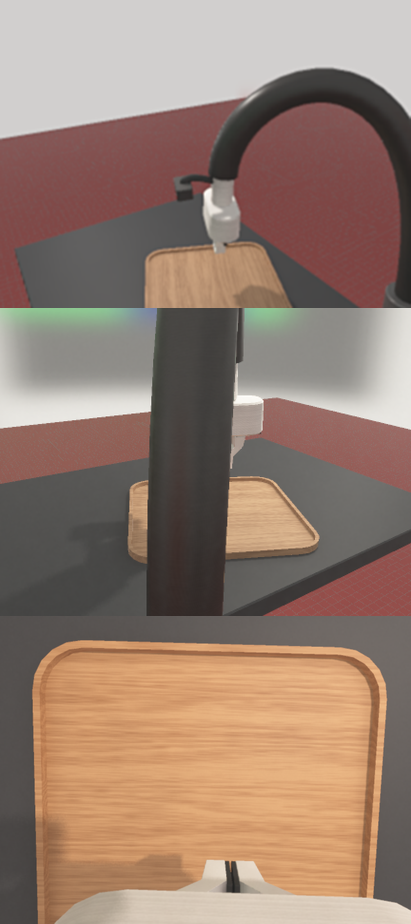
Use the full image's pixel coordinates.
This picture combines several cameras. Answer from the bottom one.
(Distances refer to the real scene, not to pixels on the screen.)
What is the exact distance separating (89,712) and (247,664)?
14.1 centimetres

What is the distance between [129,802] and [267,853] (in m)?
0.131

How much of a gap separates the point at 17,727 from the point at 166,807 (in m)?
0.147

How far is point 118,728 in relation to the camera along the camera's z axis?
228mm

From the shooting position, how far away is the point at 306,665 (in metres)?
0.226

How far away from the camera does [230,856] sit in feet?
0.778

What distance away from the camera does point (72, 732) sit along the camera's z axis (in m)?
0.227

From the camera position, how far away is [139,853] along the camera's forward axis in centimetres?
23.6

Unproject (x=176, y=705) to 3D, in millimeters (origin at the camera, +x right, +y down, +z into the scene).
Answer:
(-25, -55, 227)

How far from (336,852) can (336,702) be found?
133 mm

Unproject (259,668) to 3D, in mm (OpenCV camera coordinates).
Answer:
(46, -86, 226)

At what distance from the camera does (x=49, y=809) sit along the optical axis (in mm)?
232

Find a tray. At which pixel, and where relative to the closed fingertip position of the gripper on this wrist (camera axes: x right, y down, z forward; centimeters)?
[204, 768], offset (-1.3, -6.1, 8.7)

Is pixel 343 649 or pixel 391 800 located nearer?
pixel 343 649

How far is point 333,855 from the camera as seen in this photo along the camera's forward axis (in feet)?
0.782

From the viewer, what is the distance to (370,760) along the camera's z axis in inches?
9.10
